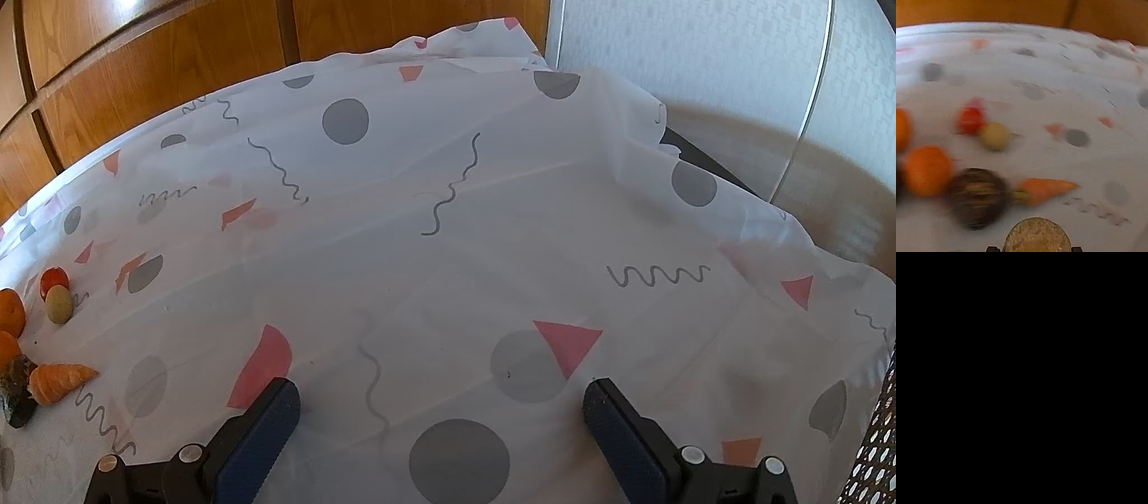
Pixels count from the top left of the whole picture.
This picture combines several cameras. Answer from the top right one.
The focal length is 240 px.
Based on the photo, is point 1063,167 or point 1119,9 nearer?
point 1063,167

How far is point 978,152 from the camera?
0.215m

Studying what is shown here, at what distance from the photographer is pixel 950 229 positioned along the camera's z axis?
0.153m

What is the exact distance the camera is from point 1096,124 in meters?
0.287

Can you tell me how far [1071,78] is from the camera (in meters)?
0.333

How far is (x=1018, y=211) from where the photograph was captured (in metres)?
0.175

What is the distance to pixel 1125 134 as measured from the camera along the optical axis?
28.7 centimetres

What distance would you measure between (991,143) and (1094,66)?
0.822ft

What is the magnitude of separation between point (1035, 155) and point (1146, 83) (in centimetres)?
32.2

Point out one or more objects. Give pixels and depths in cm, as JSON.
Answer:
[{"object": "round tan fruit", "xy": [1037, 250], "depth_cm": 9.4}, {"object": "tabletop", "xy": [1112, 162], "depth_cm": 24.1}]

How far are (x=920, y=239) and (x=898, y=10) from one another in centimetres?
38.6

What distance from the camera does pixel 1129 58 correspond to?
1.480 ft

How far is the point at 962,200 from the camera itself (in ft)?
0.501

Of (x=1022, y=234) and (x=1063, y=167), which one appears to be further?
(x=1063, y=167)

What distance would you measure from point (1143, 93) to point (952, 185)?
29.9 centimetres

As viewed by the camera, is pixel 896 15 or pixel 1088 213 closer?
pixel 1088 213

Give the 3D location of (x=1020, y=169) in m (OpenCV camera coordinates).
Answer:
(-0.001, 0.039, 0.208)

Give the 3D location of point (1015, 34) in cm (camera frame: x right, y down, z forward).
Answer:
(-1.3, -17.4, 42.0)
